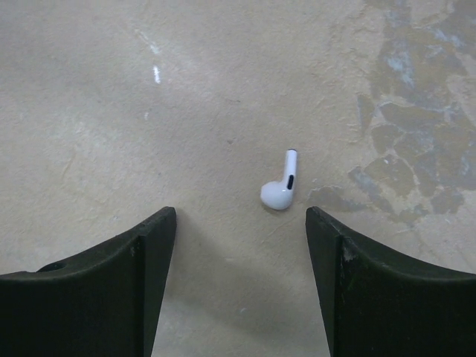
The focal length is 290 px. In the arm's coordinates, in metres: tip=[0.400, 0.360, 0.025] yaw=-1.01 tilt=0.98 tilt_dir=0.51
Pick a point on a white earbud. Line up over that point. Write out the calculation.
White earbud: pixel (280, 186)
Where the gripper would land: (239, 213)
Gap right in the image: about 0.022 m
Gap up in the image: about 0.014 m
Image right, in the arm's axes = (cos(yaw), sin(yaw)) = (cos(-1.01), sin(-1.01)) = (0.532, -0.847)
Image up, in the arm's axes = (-sin(yaw), cos(yaw)) = (0.847, 0.532)
Move = gap right * image right + gap up * image up = 0.022 * (0.532, -0.847) + 0.014 * (0.847, 0.532) = (0.024, -0.011) m
Target = tip + move = (0.400, 0.360) + (0.024, -0.011) = (0.424, 0.349) m
Length of the move = sqrt(0.024^2 + (-0.011)^2) = 0.026 m
Already lined up (within 0.02 m)? 0.026 >= 0.02, so no
